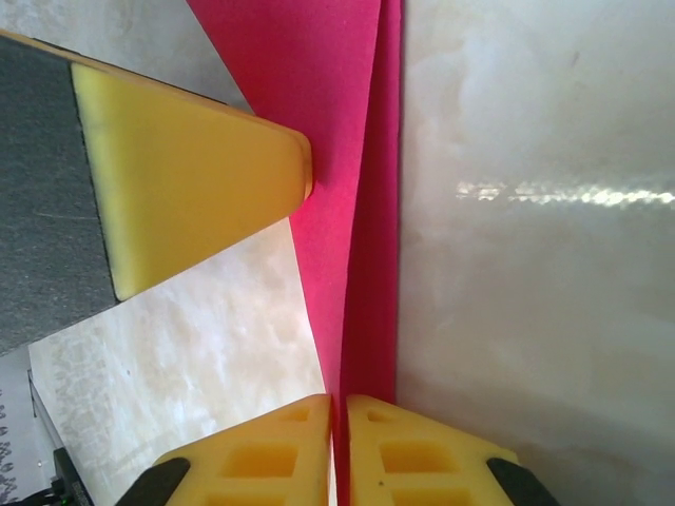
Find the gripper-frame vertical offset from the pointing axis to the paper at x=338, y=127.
Up 59 millimetres
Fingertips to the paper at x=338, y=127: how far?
Around 64 millimetres
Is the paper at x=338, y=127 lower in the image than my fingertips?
No
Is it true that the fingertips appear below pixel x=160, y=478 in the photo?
No
